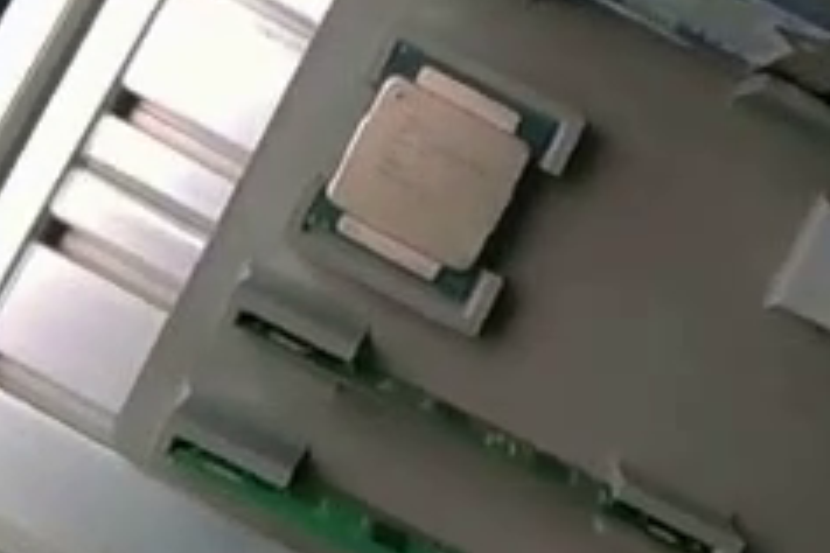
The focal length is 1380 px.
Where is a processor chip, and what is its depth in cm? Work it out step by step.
Location: (422, 183)
Opposite edges: (384, 258), (473, 92)
Span in the image = sqrt((473 - 384)**2 + (258 - 92)**2) = 188 px
Actual span ~ 4.9 cm
Depth = focal length * actual span / span in the image = 1380 * 4.9 / 188 = 36.0 cm
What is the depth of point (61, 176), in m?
0.377
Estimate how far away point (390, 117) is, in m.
0.357
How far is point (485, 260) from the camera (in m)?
0.369
